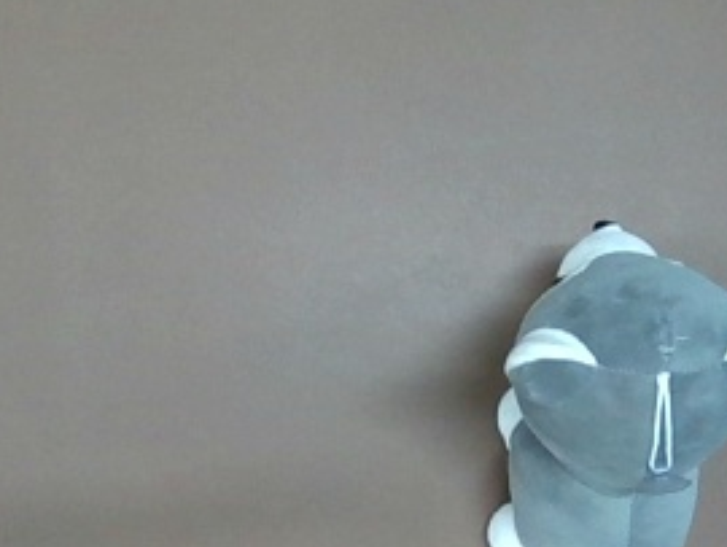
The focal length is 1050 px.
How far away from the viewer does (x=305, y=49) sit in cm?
62.8

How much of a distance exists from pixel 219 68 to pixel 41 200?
0.130 metres

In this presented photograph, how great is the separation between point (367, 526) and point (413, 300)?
0.137 meters

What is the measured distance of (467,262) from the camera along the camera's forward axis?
623 millimetres

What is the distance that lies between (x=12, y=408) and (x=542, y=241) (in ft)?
1.077

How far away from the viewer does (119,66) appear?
62.3cm

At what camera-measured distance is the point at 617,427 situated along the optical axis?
1.566ft

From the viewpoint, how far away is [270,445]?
61.0 centimetres

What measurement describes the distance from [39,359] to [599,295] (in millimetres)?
326

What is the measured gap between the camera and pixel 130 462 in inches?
23.84

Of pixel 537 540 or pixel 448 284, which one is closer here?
pixel 537 540

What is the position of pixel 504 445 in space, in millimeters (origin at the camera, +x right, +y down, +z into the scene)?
(84, 103, 616)

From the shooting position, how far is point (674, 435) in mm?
478

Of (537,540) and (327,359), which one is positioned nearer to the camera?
(537,540)

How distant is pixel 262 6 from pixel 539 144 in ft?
0.598

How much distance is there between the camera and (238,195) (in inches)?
24.41

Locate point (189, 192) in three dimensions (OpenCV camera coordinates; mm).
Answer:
(-102, -46, 619)

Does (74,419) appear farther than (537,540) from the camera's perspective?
Yes

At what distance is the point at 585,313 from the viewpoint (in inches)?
18.97

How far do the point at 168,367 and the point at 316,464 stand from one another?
4.11 inches

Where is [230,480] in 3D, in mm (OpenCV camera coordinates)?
(-79, 123, 607)
